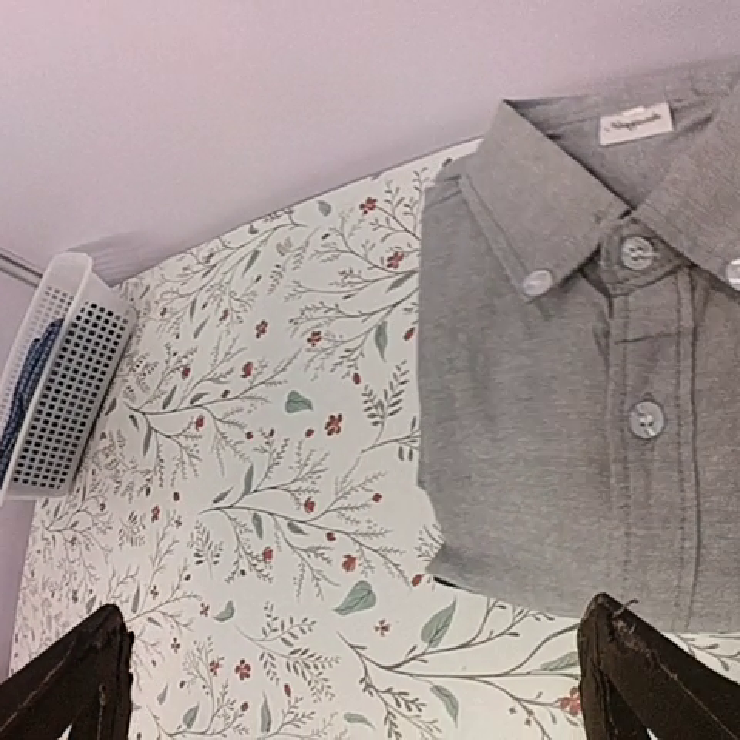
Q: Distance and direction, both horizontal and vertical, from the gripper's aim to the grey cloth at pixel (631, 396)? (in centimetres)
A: Right 9.1 cm and up 1.3 cm.
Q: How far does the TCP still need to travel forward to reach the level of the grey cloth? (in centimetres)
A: 7.3 cm.
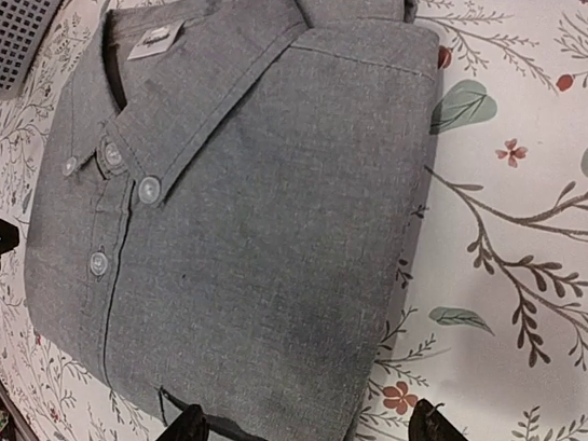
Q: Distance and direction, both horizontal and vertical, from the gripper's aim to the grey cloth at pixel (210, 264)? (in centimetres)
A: Left 3.7 cm and up 1.6 cm.
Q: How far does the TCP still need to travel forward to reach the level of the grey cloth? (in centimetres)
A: 6.0 cm.
